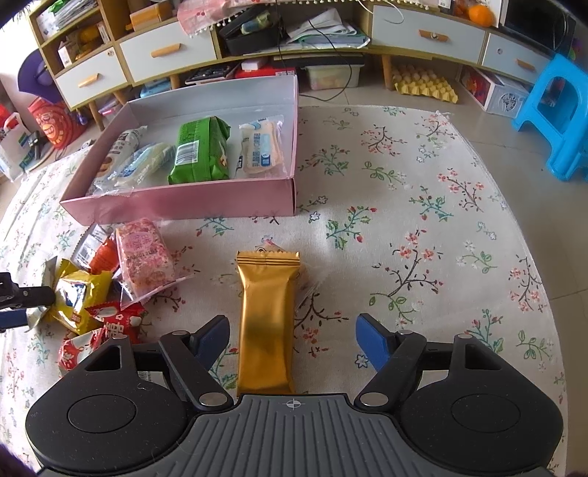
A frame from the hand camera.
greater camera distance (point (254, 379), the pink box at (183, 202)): The pink box at (183, 202).
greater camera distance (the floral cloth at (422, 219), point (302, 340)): The floral cloth at (422, 219).
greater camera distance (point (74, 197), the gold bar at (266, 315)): Point (74, 197).
